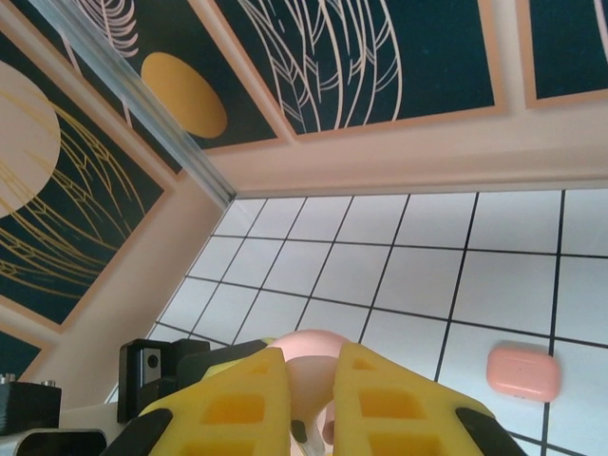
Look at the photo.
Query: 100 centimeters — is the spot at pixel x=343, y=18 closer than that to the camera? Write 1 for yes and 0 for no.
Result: 1
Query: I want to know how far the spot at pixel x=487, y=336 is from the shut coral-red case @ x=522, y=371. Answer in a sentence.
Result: The actual distance between the spot at pixel x=487, y=336 and the shut coral-red case @ x=522, y=371 is close to 5.6 centimeters.
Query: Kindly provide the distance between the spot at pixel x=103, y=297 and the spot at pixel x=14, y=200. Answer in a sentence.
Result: The spot at pixel x=103, y=297 and the spot at pixel x=14, y=200 sit about 21.2 centimeters from each other.
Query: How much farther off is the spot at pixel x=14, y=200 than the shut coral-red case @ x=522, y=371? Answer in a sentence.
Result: Depth-wise, the spot at pixel x=14, y=200 exceeds the shut coral-red case @ x=522, y=371 by 22.5 centimeters.
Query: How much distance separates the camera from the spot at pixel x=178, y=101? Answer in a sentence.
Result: Relative to the camera, the spot at pixel x=178, y=101 sits at a depth of 69.5 centimeters.
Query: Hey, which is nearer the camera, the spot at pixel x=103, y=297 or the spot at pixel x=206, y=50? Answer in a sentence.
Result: Weighing the spot at pixel x=103, y=297 against the spot at pixel x=206, y=50 for camera distance, the nearer is the spot at pixel x=206, y=50.
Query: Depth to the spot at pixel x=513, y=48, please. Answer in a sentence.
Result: In camera coordinates, the spot at pixel x=513, y=48 has a depth of 39.3 centimeters.
